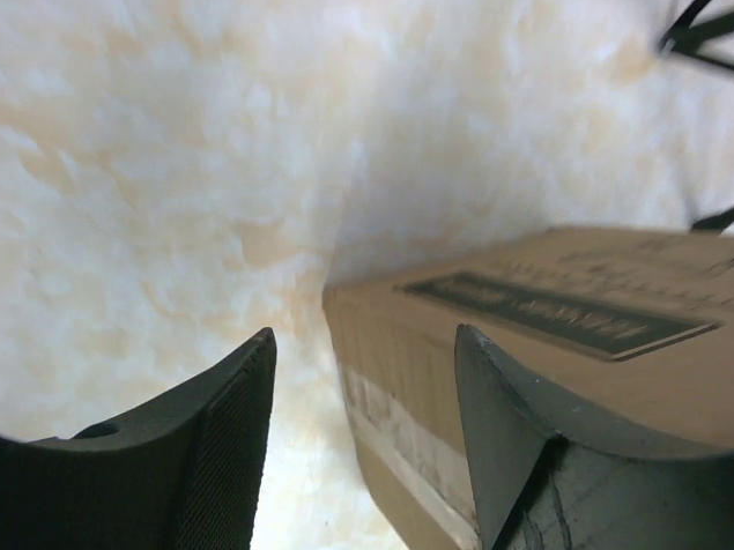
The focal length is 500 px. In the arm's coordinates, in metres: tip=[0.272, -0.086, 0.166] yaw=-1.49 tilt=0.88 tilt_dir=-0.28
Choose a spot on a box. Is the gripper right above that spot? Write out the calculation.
Box: pixel (686, 327)
Going straight down, the gripper lands at: (263, 289)
Offset right in the picture ≈ 0.108 m
Offset up in the picture ≈ 0.000 m
Picture right, in the arm's axes = (cos(yaw), sin(yaw)) = (cos(-1.49), sin(-1.49)) = (0.081, -0.997)
Picture up, in the arm's axes = (-sin(yaw), cos(yaw)) = (0.997, 0.081)
Move = offset right × picture right + offset up × picture up = 0.108 × (0.081, -0.997) + 0.000 × (0.997, 0.081) = (0.009, -0.108) m
New position = tip + move = (0.272, -0.086) + (0.009, -0.108) = (0.281, -0.194) m
Distance to move = √(0.009² + (-0.108)²) = 0.108 m
Lined up (within 0.02 m)? 0.108 ≥ 0.02, so no
